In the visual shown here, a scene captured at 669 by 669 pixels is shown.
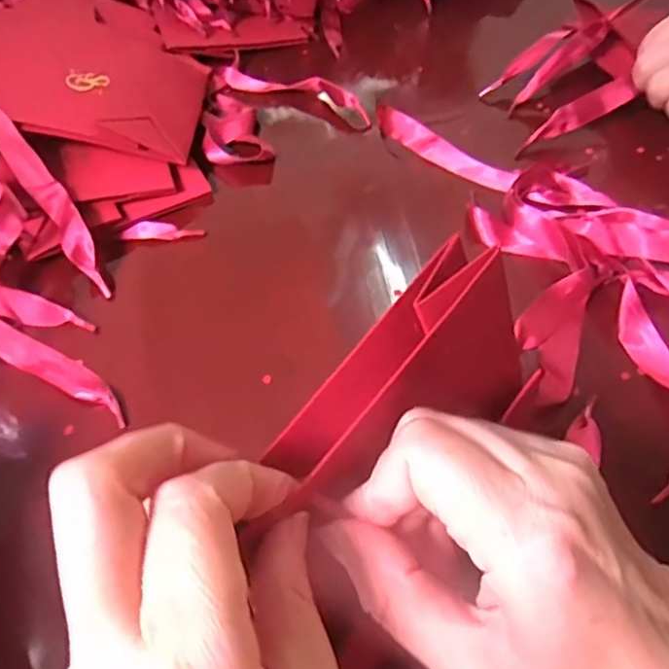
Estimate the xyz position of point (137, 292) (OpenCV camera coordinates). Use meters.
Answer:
(-0.135, -0.029, 0.420)

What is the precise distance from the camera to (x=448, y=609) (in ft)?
0.544

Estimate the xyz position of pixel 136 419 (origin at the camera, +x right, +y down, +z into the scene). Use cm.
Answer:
(-11.3, 4.9, 35.4)

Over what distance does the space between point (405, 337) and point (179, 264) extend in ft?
0.891

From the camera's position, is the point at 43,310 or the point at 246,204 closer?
the point at 43,310

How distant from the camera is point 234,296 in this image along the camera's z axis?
41.0 cm

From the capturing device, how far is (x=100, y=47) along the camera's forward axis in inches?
20.15

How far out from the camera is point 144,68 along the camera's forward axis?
0.508 meters

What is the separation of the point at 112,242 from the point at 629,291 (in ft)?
1.143

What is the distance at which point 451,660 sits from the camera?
161 millimetres

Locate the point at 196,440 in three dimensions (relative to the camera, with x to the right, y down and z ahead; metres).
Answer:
(-0.036, 0.028, 0.164)

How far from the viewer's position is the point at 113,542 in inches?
5.18

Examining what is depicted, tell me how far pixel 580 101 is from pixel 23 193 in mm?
423

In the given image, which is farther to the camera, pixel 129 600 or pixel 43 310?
pixel 43 310

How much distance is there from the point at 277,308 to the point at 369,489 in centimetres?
23.8

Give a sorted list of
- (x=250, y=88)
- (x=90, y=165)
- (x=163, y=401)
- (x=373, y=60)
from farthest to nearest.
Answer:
(x=373, y=60) > (x=250, y=88) > (x=90, y=165) > (x=163, y=401)

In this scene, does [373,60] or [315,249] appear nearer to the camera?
[315,249]

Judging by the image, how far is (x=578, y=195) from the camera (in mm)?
420

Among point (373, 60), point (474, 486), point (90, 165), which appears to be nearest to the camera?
point (474, 486)

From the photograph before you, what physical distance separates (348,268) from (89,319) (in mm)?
174

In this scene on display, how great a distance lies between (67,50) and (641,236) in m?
0.474

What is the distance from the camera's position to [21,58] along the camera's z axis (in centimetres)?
50.3

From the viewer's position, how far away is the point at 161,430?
0.156m
